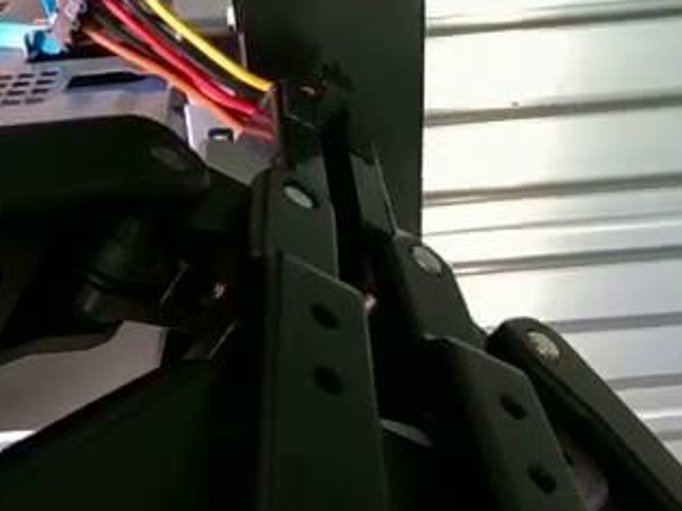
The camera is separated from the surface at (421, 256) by 12.8 centimetres.
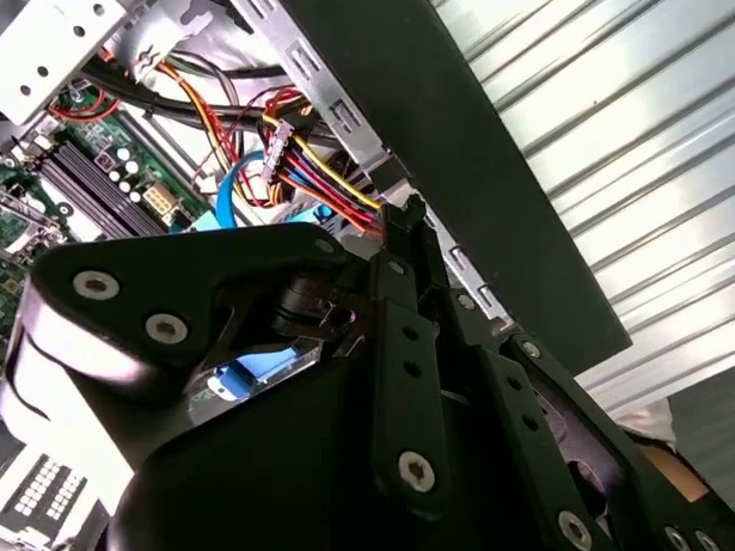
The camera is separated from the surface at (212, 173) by 33.0 centimetres.
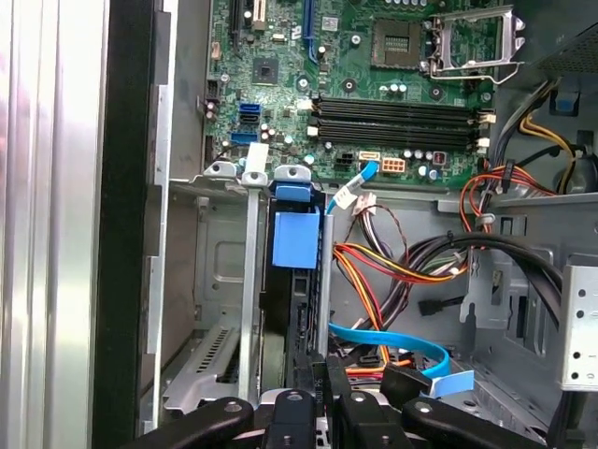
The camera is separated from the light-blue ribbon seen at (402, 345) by 21.1 centimetres.
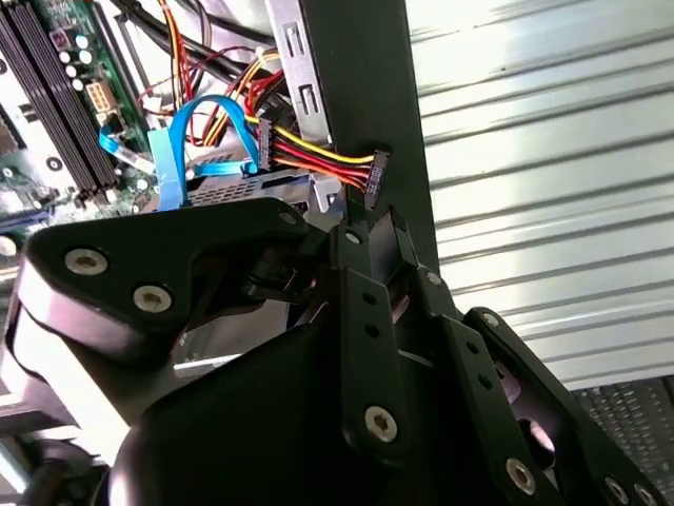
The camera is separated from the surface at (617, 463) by 8.5 centimetres.
